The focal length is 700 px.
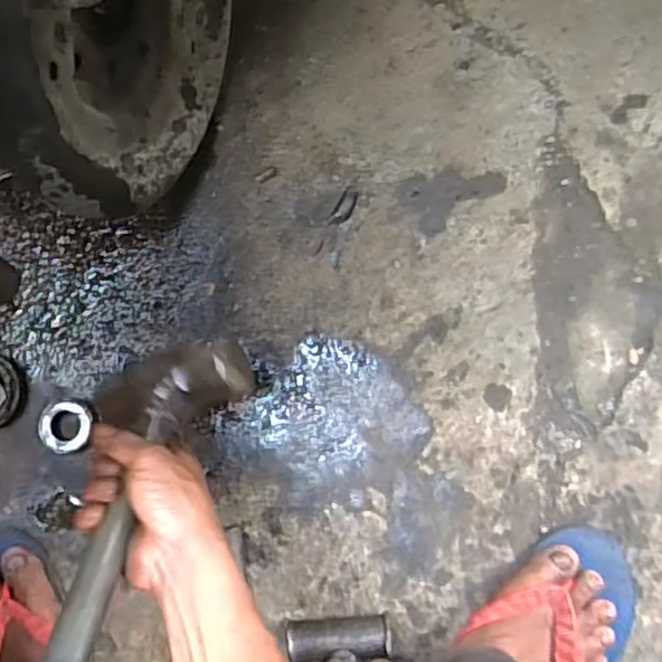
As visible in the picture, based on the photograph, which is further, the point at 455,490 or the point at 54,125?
the point at 455,490

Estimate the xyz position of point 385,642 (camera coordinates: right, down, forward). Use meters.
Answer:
(0.044, 0.260, 0.601)

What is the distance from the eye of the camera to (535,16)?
2.290 ft

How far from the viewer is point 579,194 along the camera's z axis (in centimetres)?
69.1

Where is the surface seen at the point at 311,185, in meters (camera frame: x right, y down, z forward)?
(-0.020, -0.144, 0.684)

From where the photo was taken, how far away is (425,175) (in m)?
0.69

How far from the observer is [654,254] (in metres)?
0.68

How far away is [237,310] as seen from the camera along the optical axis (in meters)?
0.67

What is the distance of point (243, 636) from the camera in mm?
398

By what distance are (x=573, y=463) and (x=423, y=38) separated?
43.5cm

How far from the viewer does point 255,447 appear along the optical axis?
0.66 m

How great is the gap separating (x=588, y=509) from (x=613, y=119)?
0.37 meters

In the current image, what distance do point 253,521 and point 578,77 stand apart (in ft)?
1.74

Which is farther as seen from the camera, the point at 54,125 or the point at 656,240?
the point at 656,240

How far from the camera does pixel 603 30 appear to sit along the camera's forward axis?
702 millimetres

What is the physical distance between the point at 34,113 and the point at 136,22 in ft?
0.65

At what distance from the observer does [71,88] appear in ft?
1.58

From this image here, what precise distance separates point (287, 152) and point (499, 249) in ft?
0.74

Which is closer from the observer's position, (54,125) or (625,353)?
(54,125)

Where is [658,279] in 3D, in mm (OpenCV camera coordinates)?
(302, -49, 676)

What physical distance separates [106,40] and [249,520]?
1.434 feet
